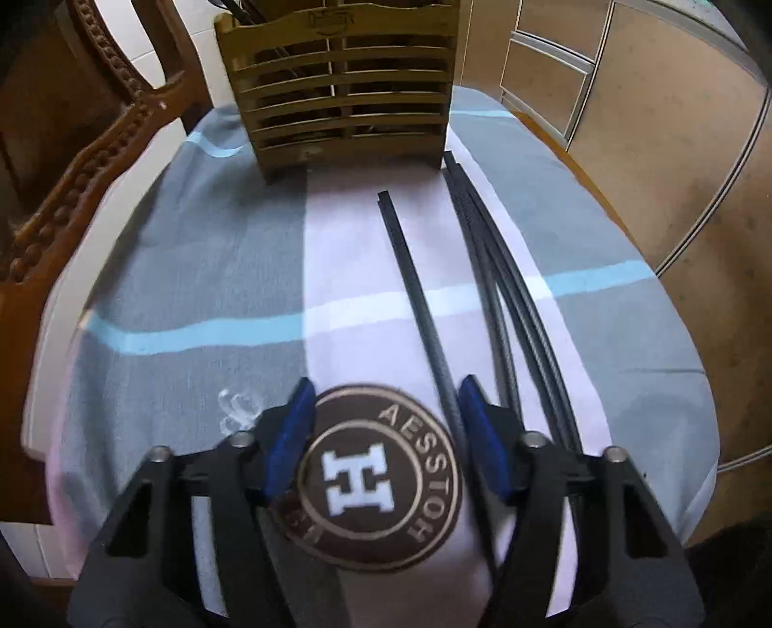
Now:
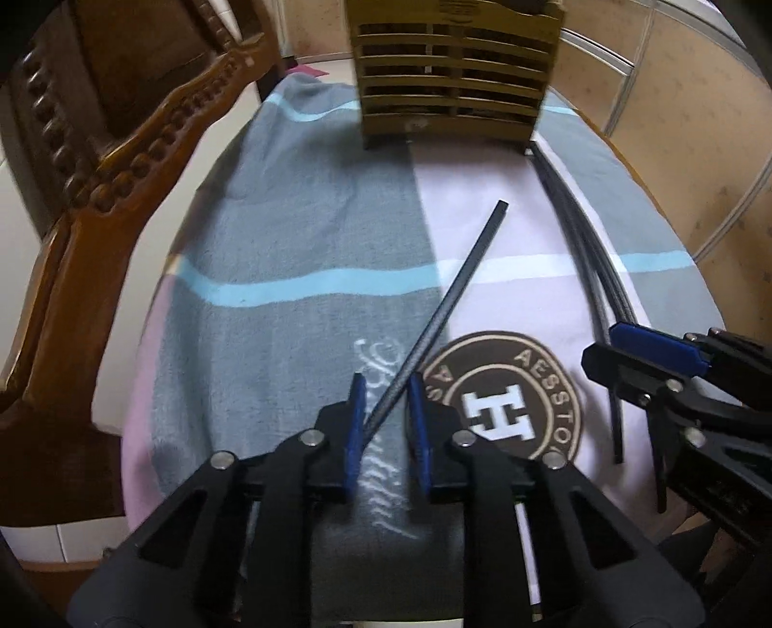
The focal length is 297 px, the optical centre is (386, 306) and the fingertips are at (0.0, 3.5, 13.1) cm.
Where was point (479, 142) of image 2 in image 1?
[383, 161]
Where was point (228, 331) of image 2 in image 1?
[130, 378]
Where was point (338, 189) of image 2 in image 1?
[232, 231]
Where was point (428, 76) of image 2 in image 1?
[313, 99]
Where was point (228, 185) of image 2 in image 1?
[142, 233]
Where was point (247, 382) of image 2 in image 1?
[140, 426]
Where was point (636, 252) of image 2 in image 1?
[569, 271]
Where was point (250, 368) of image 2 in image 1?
[143, 413]
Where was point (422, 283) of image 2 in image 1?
[287, 333]
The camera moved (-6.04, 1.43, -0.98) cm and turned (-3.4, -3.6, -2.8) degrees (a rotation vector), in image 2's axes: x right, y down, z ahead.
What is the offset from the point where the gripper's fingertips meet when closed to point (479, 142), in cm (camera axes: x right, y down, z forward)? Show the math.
In image 1: (383, 161)
Lens distortion: too large to triangulate
Depth ≈ 21.9 cm
Right of the camera ≈ 8.0 cm
Down from the camera ≈ -14.2 cm
Offset = (right, down, depth) - fingertips = (8.0, -14.2, 21.9) - (0.0, 3.5, 13.1) = (8.0, -17.7, 8.8) cm
Between the fingers? no
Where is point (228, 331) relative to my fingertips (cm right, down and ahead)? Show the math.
In image 1: (130, 378)
Lens distortion: too large to triangulate
Depth ≈ 14.0 cm
Right of the camera ≈ -8.3 cm
Down from the camera ≈ 1.3 cm
Offset = (right, down, depth) - fingertips = (-8.3, 1.3, 14.0) - (0.0, 3.5, 13.1) = (-8.3, -2.2, 0.9) cm
Between the fingers? no
